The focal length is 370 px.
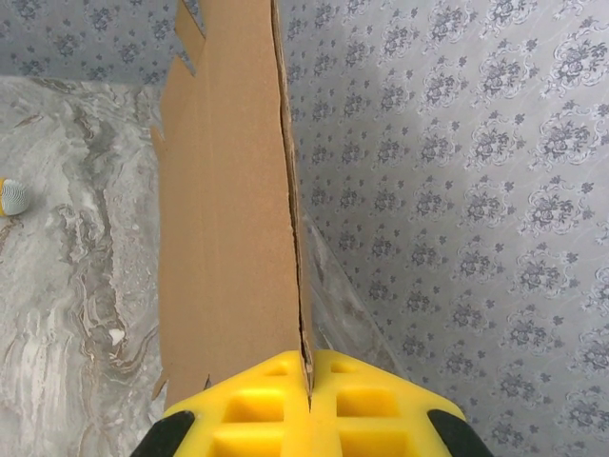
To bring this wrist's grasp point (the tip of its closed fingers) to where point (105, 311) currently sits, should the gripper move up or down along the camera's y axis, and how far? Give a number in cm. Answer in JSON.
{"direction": "down", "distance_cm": 7.7}

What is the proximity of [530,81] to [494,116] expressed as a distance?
57 mm

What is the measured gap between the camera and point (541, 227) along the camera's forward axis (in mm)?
476

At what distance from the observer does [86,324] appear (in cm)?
47.9

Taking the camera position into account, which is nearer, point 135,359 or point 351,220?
point 135,359

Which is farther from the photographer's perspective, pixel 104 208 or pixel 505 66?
pixel 104 208

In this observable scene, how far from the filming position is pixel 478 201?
1.750 ft

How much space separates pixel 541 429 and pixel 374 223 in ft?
1.299

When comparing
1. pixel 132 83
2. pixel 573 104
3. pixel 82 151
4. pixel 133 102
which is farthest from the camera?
pixel 132 83

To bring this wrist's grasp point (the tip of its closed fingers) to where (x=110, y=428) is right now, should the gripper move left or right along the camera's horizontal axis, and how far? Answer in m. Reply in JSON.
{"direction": "left", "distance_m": 0.228}

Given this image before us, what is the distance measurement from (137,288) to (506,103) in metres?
0.570

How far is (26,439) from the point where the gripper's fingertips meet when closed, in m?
0.460

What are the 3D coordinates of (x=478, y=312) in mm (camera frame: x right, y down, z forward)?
(262, 127, 561)

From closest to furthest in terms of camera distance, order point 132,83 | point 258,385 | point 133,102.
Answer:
point 258,385, point 133,102, point 132,83

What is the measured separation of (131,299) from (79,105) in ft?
1.343

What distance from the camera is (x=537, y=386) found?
20.18 inches

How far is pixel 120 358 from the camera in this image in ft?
1.558

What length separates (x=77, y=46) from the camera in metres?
0.734

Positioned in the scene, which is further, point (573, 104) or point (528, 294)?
point (528, 294)

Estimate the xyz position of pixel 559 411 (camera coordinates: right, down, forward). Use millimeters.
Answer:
(342, 247, 496)

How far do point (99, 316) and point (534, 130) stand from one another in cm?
61.4

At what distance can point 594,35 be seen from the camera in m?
0.407

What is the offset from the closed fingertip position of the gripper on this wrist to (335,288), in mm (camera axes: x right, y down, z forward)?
(55, 78, 614)

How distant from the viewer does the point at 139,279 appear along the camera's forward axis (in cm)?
54.8

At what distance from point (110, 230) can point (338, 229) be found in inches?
16.30

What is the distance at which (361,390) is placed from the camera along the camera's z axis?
7.1 centimetres

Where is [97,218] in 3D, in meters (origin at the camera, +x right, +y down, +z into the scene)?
(-0.323, -0.016, 0.573)
